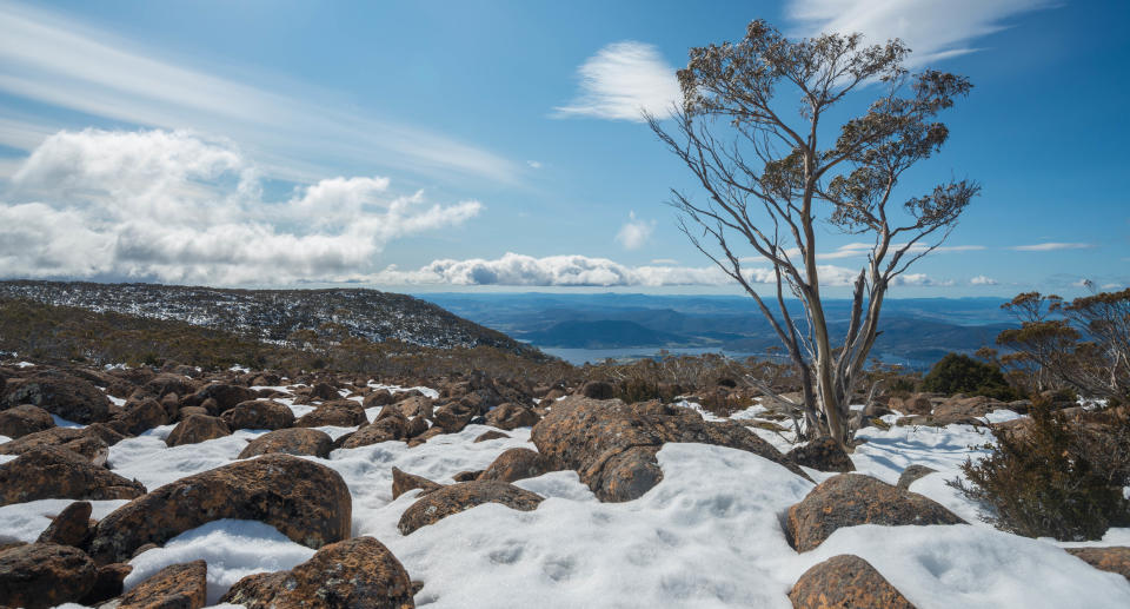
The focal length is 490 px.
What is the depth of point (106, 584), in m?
2.965
